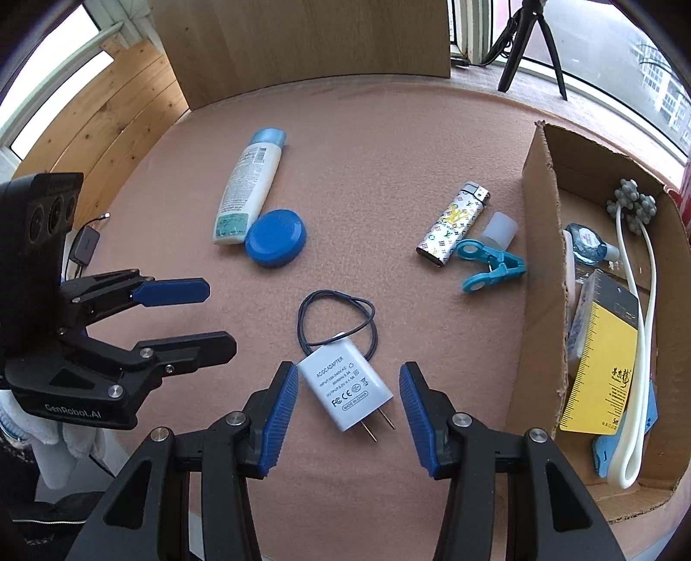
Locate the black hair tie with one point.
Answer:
[337,322]

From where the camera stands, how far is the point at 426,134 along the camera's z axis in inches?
8.92

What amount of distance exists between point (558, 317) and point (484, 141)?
21.0cm

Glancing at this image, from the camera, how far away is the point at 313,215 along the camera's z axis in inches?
8.43

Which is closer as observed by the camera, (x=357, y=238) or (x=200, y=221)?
(x=357, y=238)

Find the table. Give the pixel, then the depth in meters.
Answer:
(389,143), 0.230 meters

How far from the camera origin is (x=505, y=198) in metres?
0.184

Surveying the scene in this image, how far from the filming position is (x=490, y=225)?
16.9 cm

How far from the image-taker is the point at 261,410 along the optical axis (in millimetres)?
81

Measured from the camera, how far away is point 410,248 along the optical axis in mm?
185

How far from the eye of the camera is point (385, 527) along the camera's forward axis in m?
0.122

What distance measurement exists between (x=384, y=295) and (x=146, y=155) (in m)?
0.607

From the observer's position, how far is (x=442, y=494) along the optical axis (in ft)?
0.405

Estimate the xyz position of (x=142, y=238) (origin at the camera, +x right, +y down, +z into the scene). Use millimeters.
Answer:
(-273, -82, 273)

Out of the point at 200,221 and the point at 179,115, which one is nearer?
the point at 200,221

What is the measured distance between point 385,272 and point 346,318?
42 mm

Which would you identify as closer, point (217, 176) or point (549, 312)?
point (549, 312)

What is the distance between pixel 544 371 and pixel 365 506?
5.15 inches

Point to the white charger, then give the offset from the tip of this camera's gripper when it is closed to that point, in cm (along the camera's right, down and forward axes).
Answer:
(346,391), offset (-0.1, 1.3, 0.9)

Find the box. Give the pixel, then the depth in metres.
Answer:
(540, 302), 0.125 metres

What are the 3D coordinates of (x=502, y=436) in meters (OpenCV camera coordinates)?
(0.052, 0.046, 0.070)
